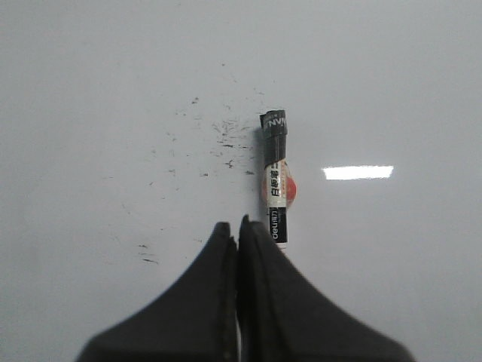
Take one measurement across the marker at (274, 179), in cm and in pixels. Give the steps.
Real span ≈ 1.7 cm
Edge pixels: (265, 180), (286, 178)
Span in pixels = sqrt((286 - 265)^2 + (180 - 178)^2) = 21 px
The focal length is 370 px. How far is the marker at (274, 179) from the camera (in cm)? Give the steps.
Distance from the camera = focal length * real span / span in pixels = 370 * 1.7 / 21 = 30.0 cm
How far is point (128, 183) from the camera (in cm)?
32.9
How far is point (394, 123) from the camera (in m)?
0.331
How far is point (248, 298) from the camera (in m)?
0.094
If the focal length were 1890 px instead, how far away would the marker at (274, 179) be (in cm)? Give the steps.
Distance from the camera = focal length * real span / span in pixels = 1890 * 1.7 / 21 = 153.0 cm
